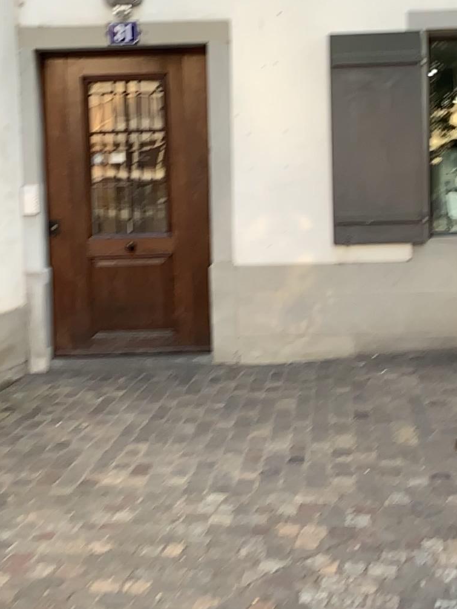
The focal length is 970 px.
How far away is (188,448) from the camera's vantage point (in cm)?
480

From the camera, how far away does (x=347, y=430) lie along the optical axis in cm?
492

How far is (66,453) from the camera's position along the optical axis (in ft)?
16.0

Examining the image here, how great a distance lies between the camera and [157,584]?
132 inches

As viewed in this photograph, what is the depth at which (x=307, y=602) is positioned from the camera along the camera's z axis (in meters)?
3.18

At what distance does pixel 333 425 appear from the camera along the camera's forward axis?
16.4 feet
